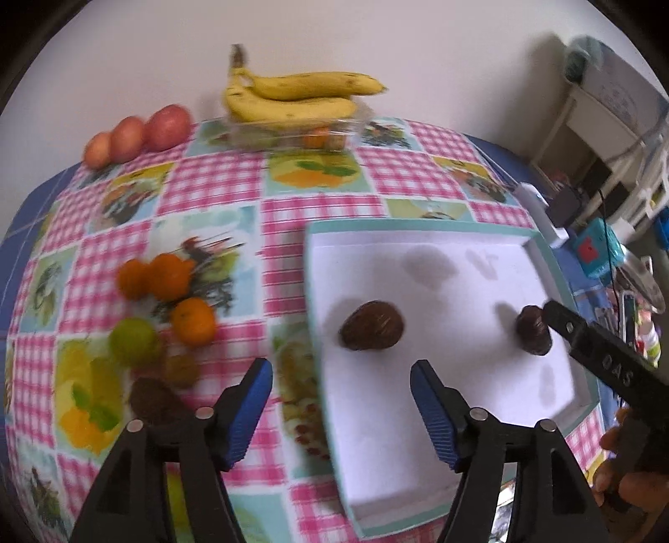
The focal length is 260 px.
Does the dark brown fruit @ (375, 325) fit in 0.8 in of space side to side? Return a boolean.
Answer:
False
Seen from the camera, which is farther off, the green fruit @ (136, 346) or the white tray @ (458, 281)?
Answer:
The white tray.
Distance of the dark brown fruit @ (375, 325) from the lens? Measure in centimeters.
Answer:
16.6 cm.
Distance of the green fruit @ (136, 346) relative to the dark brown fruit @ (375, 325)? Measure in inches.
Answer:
6.6 in.
